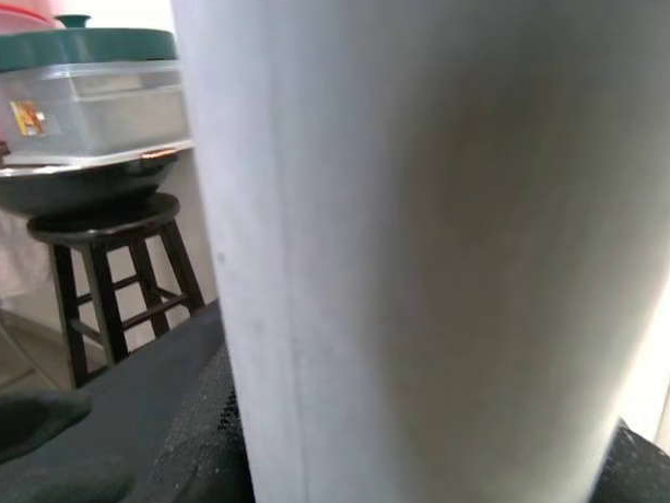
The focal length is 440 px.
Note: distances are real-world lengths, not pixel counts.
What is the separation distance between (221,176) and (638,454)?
2.81 inches

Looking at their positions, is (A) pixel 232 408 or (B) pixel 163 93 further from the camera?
(B) pixel 163 93

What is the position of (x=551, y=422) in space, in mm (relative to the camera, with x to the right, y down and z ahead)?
(29, 23, 58)

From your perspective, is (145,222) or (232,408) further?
(145,222)

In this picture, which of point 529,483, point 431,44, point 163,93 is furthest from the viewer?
point 163,93

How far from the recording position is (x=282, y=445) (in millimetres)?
65

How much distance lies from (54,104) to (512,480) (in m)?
0.789

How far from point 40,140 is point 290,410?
0.811 metres

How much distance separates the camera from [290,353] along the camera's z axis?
0.193ft

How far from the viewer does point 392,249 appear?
1.95 inches

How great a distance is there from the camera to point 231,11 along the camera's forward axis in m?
0.045

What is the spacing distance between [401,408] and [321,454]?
15 mm

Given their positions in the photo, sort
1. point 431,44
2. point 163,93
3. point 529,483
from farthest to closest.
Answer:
point 163,93 → point 529,483 → point 431,44

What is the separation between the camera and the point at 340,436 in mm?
61

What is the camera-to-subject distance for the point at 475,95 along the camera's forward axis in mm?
44

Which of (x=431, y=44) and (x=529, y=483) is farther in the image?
(x=529, y=483)

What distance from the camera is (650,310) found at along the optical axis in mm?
57

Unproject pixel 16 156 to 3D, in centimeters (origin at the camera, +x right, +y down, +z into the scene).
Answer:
(-49.6, -14.8, 69.2)

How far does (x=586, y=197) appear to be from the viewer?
4.7cm

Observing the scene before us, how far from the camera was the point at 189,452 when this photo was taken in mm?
66

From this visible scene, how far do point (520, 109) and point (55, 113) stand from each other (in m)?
0.789

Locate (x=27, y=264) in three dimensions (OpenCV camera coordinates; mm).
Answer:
(-661, 27, 955)
